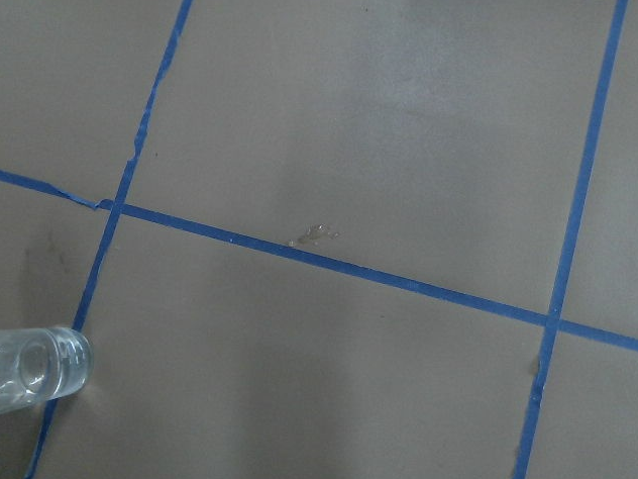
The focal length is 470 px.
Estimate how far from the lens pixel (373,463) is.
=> 39.2 cm
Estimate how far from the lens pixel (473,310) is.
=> 40.2 cm
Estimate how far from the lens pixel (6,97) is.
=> 45.9 cm
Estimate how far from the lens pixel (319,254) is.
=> 41.7 cm
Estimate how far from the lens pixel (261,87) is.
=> 44.2 cm
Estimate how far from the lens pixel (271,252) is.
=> 42.0 cm
